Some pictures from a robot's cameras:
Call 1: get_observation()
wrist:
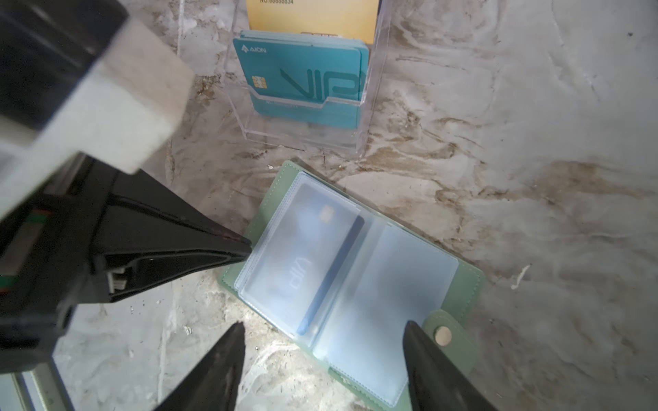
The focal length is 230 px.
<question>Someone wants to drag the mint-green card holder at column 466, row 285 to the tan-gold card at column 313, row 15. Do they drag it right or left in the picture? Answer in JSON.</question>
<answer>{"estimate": "left"}</answer>
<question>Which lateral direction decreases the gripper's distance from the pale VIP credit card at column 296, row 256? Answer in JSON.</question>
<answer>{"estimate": "left"}</answer>
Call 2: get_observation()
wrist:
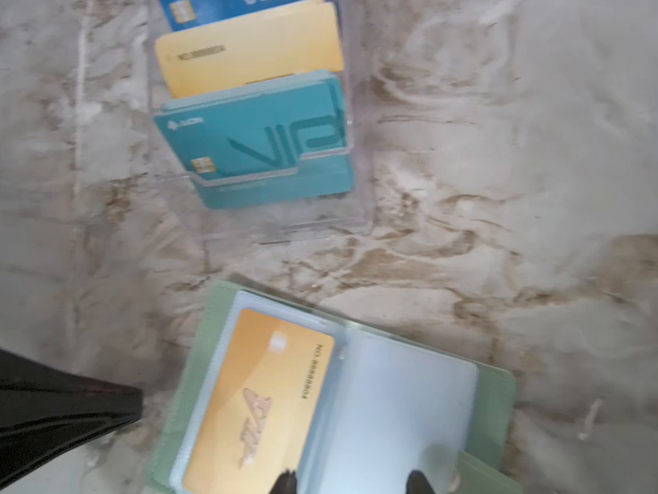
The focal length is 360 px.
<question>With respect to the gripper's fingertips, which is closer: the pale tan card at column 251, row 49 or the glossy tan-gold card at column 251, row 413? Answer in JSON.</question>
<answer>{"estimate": "glossy tan-gold card"}</answer>
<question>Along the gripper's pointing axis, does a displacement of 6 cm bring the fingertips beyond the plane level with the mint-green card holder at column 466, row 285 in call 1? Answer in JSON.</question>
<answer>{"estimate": true}</answer>
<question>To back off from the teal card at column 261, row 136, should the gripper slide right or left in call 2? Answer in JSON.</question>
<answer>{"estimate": "right"}</answer>
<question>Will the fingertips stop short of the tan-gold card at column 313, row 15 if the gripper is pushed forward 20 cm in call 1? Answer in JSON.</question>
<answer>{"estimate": false}</answer>
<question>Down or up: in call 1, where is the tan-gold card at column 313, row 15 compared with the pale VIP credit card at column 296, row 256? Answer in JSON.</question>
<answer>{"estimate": "up"}</answer>
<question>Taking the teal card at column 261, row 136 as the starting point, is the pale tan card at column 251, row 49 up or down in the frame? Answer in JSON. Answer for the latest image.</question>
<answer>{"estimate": "up"}</answer>
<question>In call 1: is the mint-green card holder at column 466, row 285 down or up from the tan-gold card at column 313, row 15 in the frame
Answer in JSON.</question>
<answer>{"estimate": "down"}</answer>
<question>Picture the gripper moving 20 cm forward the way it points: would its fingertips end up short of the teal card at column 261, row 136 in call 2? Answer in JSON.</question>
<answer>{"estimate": false}</answer>
